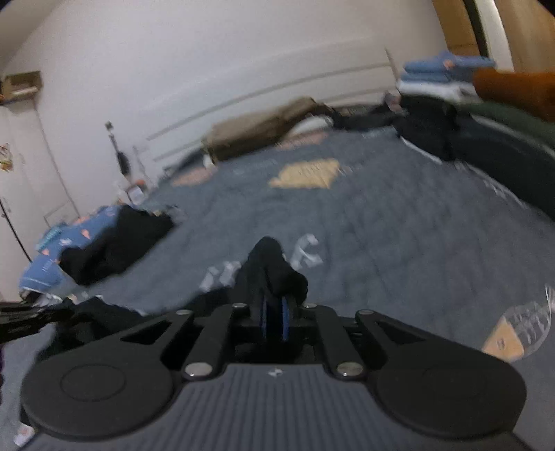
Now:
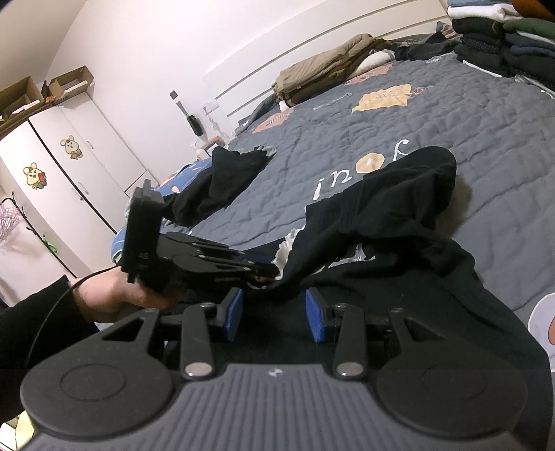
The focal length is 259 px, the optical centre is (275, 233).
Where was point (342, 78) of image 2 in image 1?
[274, 141]
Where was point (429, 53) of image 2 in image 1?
[368, 125]
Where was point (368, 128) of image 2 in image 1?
[280, 211]
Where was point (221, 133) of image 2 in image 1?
[145, 176]
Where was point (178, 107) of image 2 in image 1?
[110, 140]
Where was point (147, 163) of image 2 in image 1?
[72, 193]
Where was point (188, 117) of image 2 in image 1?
[117, 153]
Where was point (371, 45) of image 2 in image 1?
[310, 110]
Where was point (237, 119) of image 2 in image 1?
[162, 166]
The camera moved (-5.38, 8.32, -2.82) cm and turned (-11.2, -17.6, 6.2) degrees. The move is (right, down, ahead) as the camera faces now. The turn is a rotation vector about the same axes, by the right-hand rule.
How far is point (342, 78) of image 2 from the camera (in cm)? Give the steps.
Same point in image 1: (274, 141)
Lens distortion: too large to triangulate
Estimated depth ≈ 112.5 cm
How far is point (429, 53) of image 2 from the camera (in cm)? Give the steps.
Same point in image 1: (368, 125)
Lens distortion: too large to triangulate
Estimated depth ≈ 76.5 cm
